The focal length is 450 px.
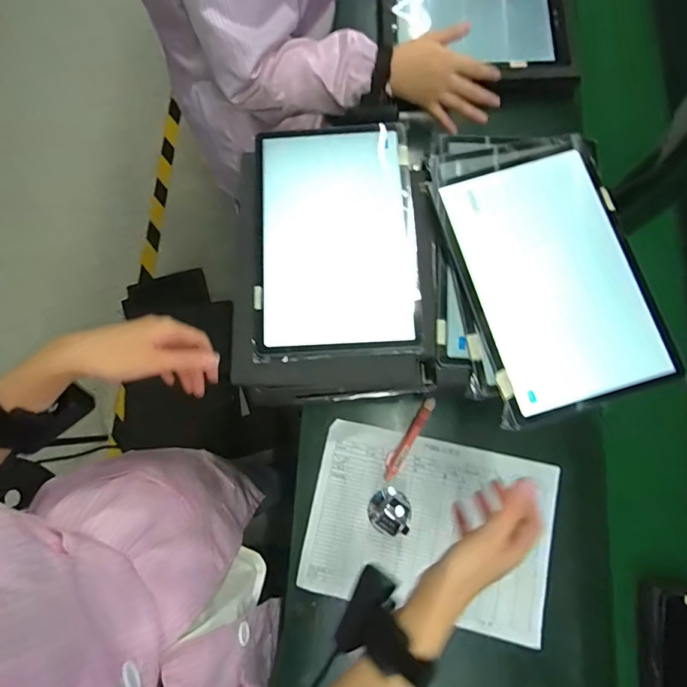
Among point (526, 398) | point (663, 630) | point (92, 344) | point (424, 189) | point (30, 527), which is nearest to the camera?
point (30, 527)

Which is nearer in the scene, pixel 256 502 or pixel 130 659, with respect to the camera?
pixel 130 659

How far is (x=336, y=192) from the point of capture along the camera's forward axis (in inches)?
19.49

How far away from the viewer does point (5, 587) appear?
0.683 feet

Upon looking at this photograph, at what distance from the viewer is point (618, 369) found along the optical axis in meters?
0.427

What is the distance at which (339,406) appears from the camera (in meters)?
0.606

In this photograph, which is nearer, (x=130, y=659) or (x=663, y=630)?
(x=130, y=659)

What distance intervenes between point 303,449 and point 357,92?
0.501 meters

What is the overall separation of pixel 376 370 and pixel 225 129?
0.639 meters

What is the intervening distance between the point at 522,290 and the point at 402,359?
5.38 inches

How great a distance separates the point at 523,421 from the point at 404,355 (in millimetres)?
124

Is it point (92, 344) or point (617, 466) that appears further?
point (617, 466)

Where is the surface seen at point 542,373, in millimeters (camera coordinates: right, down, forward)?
(187, 28, 427)

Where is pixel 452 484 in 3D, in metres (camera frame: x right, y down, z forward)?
(0.140, 0.180, 0.580)

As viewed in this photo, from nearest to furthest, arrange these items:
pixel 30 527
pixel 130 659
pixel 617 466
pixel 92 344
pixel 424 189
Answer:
pixel 30 527, pixel 130 659, pixel 92 344, pixel 424 189, pixel 617 466

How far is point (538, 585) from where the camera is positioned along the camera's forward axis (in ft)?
1.816

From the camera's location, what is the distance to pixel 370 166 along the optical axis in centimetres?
49.2

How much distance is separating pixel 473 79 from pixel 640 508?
0.620m

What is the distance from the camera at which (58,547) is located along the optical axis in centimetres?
24.3

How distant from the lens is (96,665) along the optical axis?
228mm

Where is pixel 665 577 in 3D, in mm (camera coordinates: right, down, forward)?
(386, 280, 548)

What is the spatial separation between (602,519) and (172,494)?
0.534 m

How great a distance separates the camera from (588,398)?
1.378 ft
